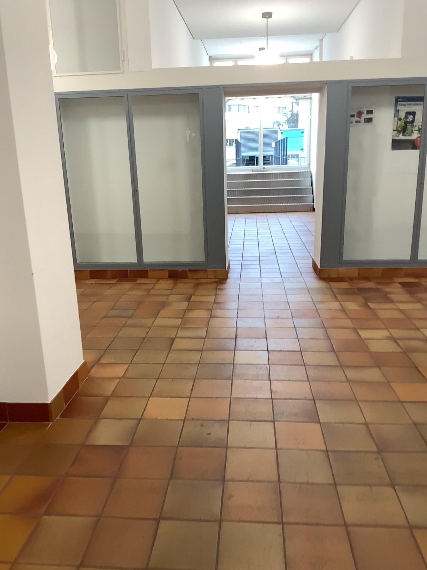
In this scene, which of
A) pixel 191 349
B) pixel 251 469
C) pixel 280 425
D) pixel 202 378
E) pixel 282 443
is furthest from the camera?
pixel 191 349

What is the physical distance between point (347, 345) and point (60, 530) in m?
2.47

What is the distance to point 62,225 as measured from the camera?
2844mm

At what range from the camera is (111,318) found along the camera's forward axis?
4422mm

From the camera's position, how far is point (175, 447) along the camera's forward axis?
244 centimetres

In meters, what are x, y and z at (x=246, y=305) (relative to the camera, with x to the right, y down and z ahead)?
(0.34, 0.26, 4.70)

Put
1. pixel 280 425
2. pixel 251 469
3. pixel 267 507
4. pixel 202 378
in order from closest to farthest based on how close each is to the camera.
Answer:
pixel 267 507 → pixel 251 469 → pixel 280 425 → pixel 202 378

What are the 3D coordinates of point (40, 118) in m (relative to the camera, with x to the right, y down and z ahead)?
(-0.94, -0.87, 2.57)

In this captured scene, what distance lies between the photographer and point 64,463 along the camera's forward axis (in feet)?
7.68

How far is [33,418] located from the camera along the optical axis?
2.70 meters

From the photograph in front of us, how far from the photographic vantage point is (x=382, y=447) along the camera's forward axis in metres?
2.40

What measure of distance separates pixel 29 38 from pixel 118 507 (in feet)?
7.65

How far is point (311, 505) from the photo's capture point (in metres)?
2.02

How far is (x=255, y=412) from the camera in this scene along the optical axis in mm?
2758

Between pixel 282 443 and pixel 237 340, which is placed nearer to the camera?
pixel 282 443

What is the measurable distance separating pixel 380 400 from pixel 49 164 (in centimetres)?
238

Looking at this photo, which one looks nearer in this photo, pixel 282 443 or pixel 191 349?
pixel 282 443

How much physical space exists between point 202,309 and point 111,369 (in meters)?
1.46

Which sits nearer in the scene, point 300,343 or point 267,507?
point 267,507

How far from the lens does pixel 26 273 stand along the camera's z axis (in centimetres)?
250

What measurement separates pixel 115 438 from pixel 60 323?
0.77 m

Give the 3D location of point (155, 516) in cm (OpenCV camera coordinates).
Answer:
(-24, 99, 198)

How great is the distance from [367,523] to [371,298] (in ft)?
10.4
